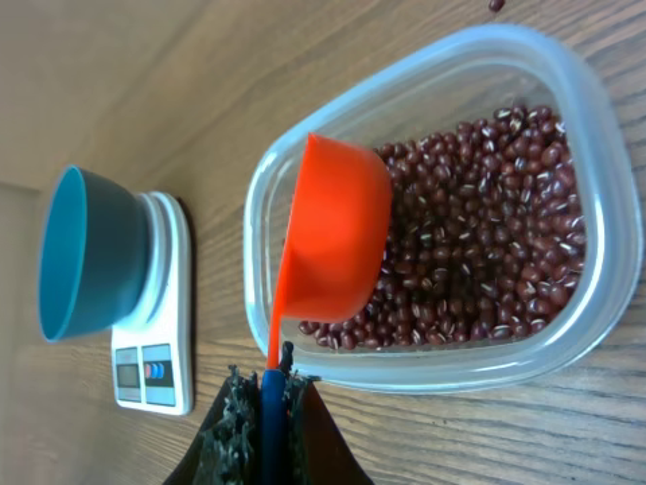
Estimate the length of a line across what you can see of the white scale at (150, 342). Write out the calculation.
Real span ~ 21.0 cm
Edges: (151, 193), (153, 411)
Span in the image = sqrt((153 - 151)**2 + (411 - 193)**2) = 218 px
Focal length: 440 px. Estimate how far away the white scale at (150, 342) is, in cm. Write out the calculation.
Depth = focal length * real span / span in the image = 440 * 21.0 / 218 = 42.4 cm
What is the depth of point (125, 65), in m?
0.604
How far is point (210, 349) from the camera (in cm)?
37.9
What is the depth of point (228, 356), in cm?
35.8
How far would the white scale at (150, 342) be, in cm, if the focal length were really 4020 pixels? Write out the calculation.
Depth = focal length * real span / span in the image = 4020 * 21.0 / 218 = 387.2 cm
